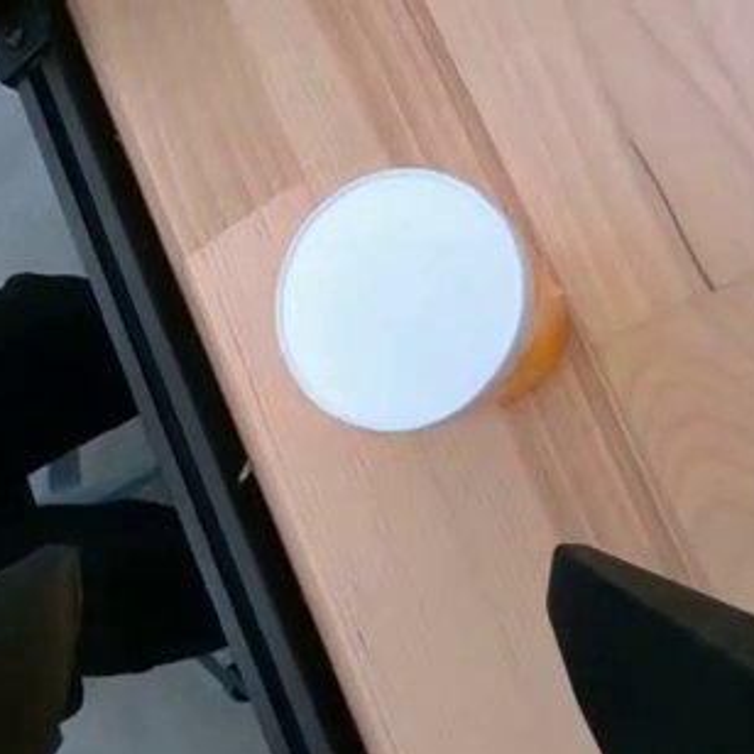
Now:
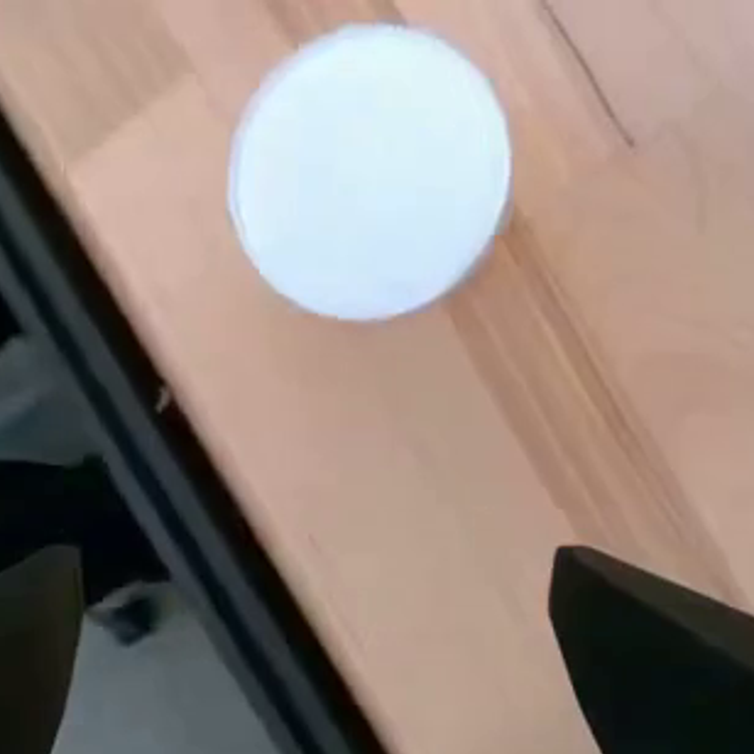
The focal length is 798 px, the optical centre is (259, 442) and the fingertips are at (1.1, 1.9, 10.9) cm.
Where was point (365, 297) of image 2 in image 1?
[387, 410]
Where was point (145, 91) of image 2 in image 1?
[261, 196]
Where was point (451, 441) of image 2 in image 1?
[500, 553]
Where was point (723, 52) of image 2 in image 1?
out of view
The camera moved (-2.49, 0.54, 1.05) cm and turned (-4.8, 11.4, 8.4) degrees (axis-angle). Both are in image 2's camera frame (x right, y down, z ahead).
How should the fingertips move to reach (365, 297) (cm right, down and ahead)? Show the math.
Match in image 1: (387, 410)
Lens distortion: small
Without the rotation = (387, 410) rotated by (4.8, -11.4, -8.4) degrees = (217, 337)
Parallax in x = 217 - 365 = -148 px
Pixels from centre = 217 - 259 = -42 px
Depth = (focal length × move right - pixels from centre × move ahead) / parallax = (798 × (-2.49) - (-42) × 1.05) / (-148) = (-1987.02 - (-44.1)) / (-148) = -1942.92 / (-148) = 13.1 cm
Right of the camera = (x - centre x) × depth / focal length = (365 - 259) × 13.1 / 798 = 1.7 cm
Down from the camera = (y - centre y) × depth / focal length = (297 - 442) × 13.1 / 798 = -2.4 cm
From the fingertips = (right, down, depth) - fingertips = (1.7, -2.4, 13.1) - (1.1, 1.9, 10.9) = (0.6, -4.3, 2.2) cm
Between the fingers? no
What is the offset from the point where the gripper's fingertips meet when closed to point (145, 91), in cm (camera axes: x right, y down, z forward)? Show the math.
Match in image 1: (261, 196)
Lens distortion: small
Without the rotation = (261, 196) rotated by (4.8, -11.4, -8.4) degrees = (55, 128)
Parallax in x = 55 - 145 = -90 px
Pixels from centre = 55 - 259 = -204 px
Depth = (focal length × move right - pixels from centre × move ahead) / parallax = (798 × (-2.49) - (-204) × 1.05) / (-90) = (-1987.02 - (-214.2)) / (-90) = -1772.82 / (-90) = 19.7 cm
Right of the camera = (x - centre x) × depth / focal length = (145 - 259) × 19.7 / 798 = -2.8 cm
Down from the camera = (y - centre y) × depth / focal length = (91 - 442) × 19.7 / 798 = -8.7 cm
From the fingertips = (right, down, depth) - fingertips = (-2.8, -8.7, 19.7) - (1.1, 1.9, 10.9) = (-3.9, -10.6, 8.8) cm
Between the fingers? no
